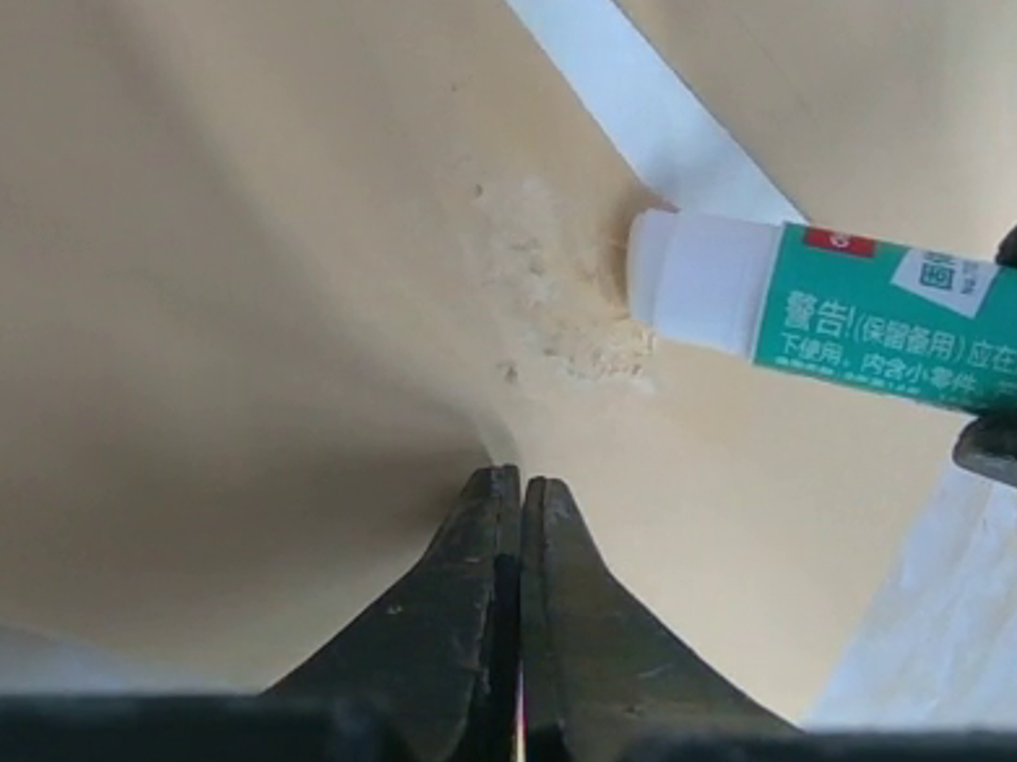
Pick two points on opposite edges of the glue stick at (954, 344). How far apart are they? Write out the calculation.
Physical span: about 1.8 cm
Opposite edges: (942, 404), (971, 261)
Span in pixels = sqrt((971 - 942)^2 + (404 - 261)^2) = 146 px
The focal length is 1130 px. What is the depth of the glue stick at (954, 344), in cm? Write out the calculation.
Distance from the camera = focal length * physical span / span in pixels = 1130 * 1.8 / 146 = 13.9 cm
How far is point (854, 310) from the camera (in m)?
0.136
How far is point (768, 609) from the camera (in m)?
0.205
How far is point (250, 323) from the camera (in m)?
0.124
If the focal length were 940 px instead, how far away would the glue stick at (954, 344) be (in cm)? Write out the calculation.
Distance from the camera = focal length * physical span / span in pixels = 940 * 1.8 / 146 = 11.6 cm
